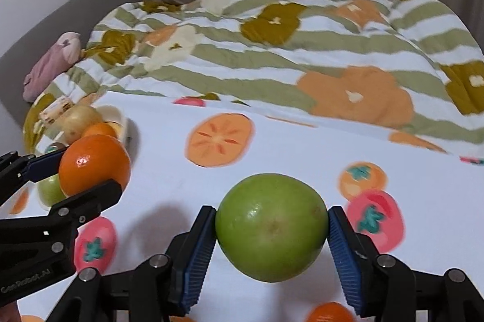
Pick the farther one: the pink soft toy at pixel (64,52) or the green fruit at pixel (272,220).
Farther: the pink soft toy
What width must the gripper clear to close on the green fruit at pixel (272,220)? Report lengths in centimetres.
4.8 cm wide.
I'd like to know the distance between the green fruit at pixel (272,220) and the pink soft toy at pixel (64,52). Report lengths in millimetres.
Roughly 1229 mm in a straight line.
